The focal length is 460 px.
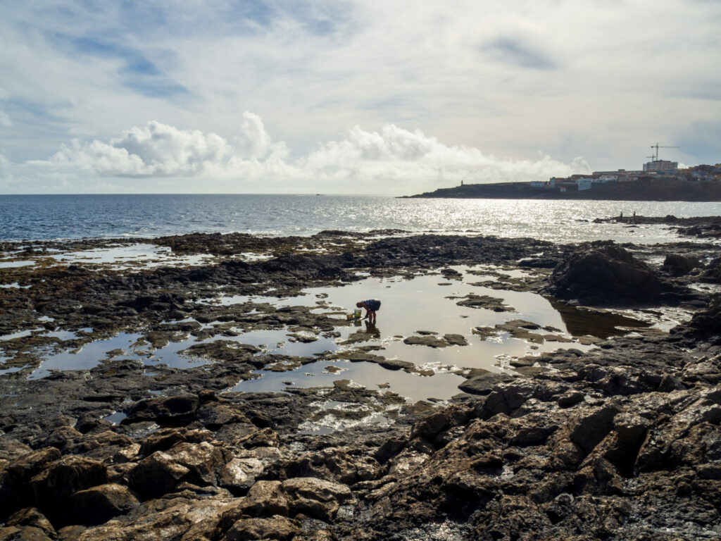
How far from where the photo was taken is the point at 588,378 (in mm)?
11203

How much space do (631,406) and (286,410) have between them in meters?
8.16

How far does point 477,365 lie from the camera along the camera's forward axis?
15914 mm

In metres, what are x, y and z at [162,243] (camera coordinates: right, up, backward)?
(-22.71, 3.11, -53.25)

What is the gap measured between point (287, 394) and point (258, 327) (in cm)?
758

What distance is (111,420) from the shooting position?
39.3ft

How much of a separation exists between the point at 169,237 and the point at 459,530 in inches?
2305

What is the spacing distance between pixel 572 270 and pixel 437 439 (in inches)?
855

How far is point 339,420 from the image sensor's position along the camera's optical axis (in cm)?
1205

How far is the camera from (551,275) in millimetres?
30531

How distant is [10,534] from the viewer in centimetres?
657

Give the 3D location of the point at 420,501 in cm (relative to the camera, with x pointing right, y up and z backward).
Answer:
(86, -329, -663)

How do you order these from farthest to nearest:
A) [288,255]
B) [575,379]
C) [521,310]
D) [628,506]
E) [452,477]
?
[288,255] > [521,310] > [575,379] > [452,477] > [628,506]

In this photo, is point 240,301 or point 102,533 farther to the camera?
point 240,301

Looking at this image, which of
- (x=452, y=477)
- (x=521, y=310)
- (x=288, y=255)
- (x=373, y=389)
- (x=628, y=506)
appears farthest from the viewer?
(x=288, y=255)

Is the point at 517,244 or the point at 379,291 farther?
the point at 517,244

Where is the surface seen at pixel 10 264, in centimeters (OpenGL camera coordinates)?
(-2793, 48, -3712)

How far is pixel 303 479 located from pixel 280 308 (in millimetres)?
16447

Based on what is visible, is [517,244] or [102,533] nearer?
[102,533]

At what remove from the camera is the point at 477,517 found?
6199mm

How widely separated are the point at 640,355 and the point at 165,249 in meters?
44.3

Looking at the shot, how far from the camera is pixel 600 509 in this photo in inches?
223

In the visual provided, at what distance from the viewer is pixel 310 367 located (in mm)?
16031
